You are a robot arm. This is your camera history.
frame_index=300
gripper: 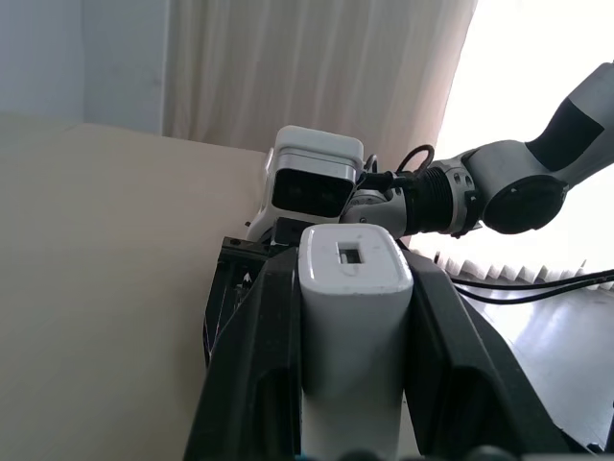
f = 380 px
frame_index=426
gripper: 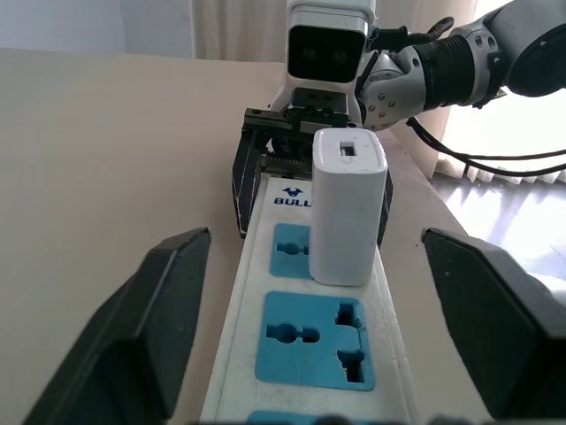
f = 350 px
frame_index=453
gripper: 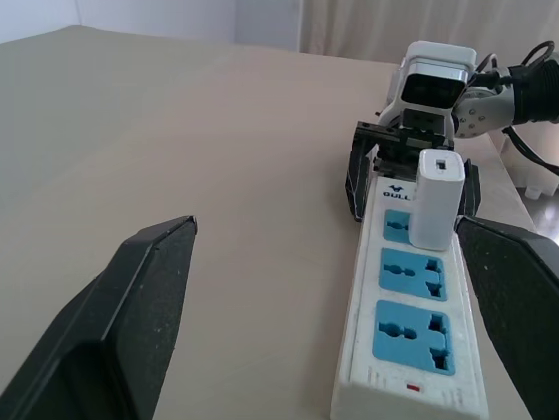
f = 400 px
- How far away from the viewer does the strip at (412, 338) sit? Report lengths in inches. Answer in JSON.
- {"estimate_in": 6.9}
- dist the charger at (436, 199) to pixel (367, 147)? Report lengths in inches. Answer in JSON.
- {"estimate_in": 4.6}
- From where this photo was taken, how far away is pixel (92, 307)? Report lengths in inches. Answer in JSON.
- {"estimate_in": 2.5}
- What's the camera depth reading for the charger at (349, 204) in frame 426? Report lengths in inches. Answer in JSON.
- {"estimate_in": 4.6}
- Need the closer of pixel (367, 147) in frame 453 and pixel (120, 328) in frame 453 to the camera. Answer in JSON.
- {"estimate": "pixel (120, 328) in frame 453"}
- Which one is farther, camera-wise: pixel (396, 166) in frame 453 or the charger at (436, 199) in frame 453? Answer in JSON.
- {"estimate": "pixel (396, 166) in frame 453"}
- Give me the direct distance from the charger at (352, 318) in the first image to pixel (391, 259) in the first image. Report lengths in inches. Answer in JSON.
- {"estimate_in": 0.7}
